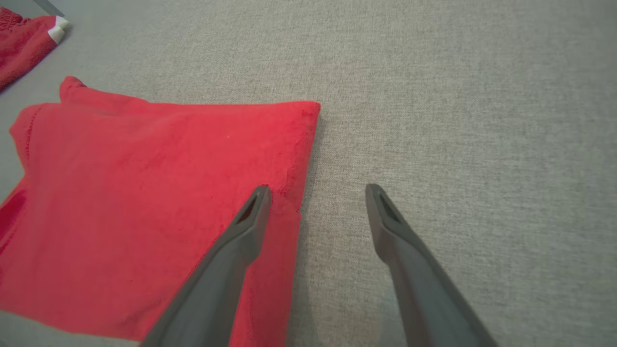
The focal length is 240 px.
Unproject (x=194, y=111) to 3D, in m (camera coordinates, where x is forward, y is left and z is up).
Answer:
(0.165, 0.078, 0.042)

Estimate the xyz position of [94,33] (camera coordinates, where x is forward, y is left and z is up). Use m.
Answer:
(0.286, 0.268, 0.175)

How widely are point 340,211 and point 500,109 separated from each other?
103mm

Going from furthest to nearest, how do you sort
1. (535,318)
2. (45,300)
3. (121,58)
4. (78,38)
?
(78,38) → (121,58) → (45,300) → (535,318)

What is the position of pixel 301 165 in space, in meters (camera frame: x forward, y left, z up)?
(0.131, 0.003, 0.004)

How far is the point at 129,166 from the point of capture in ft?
0.504

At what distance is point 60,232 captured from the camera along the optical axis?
15.1 centimetres

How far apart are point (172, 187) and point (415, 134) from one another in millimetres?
146

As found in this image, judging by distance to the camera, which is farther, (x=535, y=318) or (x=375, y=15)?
(x=375, y=15)

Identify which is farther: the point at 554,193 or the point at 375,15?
the point at 375,15

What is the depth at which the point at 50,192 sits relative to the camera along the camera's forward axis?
16.3 cm

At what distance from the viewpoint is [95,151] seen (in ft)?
0.536

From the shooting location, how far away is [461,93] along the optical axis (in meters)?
0.134

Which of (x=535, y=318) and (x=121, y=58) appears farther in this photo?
(x=121, y=58)

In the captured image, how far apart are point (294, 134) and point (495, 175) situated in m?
0.104

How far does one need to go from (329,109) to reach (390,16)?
0.091m

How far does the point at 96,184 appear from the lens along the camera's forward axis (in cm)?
15.5

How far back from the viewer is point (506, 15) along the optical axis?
15.0cm

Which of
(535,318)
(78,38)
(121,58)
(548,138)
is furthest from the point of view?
(78,38)

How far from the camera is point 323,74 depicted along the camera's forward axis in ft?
0.527

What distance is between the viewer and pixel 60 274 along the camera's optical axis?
142 mm

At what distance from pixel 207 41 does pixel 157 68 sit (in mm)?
52
